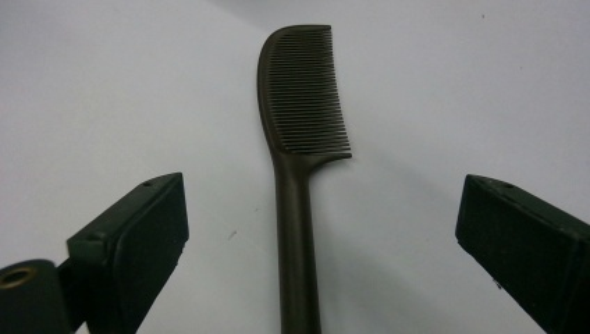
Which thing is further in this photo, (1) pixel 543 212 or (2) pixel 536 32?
(2) pixel 536 32

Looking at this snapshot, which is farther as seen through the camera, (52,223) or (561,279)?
(52,223)

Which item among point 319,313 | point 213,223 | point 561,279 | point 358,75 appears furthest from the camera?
point 358,75

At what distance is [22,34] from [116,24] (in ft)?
0.236

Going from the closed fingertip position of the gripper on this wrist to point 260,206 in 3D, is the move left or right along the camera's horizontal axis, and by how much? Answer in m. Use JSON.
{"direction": "left", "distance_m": 0.028}

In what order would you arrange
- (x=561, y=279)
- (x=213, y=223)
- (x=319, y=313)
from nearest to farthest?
(x=561, y=279)
(x=319, y=313)
(x=213, y=223)

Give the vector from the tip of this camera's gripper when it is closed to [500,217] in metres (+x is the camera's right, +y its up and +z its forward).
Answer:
(0.045, -0.007, -0.034)

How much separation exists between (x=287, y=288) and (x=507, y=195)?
0.110 meters

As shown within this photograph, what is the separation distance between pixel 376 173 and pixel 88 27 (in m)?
0.238

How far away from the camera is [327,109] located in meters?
0.190

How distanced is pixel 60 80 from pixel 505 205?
0.880ft

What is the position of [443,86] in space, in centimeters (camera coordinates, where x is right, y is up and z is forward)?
(9.5, 5.1, 19.2)

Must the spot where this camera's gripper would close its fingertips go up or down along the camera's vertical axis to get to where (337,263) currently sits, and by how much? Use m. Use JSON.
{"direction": "down", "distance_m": 0.045}

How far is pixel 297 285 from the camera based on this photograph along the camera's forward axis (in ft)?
0.499

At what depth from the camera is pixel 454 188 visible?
170 mm

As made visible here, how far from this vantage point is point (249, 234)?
0.169 metres

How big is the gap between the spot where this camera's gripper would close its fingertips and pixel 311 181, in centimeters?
6.4

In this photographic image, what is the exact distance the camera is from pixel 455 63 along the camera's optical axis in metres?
0.197

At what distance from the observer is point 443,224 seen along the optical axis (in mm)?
163

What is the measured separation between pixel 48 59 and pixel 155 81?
8.8cm

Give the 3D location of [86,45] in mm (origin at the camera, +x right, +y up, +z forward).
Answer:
(-154, 90, 222)

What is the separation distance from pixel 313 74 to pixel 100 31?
0.545 ft

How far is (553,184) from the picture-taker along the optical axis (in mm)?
166

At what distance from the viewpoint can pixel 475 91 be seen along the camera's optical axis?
7.44 inches

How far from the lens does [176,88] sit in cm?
20.5

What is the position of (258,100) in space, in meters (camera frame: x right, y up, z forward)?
(-0.023, 0.042, 0.196)

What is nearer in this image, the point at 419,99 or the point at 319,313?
the point at 319,313
